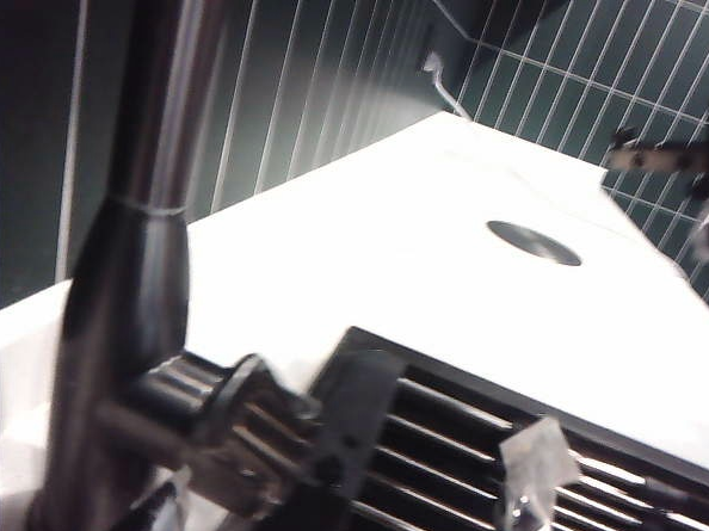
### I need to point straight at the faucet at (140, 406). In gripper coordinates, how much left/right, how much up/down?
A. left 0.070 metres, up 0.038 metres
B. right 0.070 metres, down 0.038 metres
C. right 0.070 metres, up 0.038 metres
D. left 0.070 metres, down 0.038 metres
D. left 0.070 metres, down 0.038 metres

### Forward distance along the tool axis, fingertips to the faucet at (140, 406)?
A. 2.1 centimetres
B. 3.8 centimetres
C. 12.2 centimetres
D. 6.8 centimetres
D. 6.8 centimetres

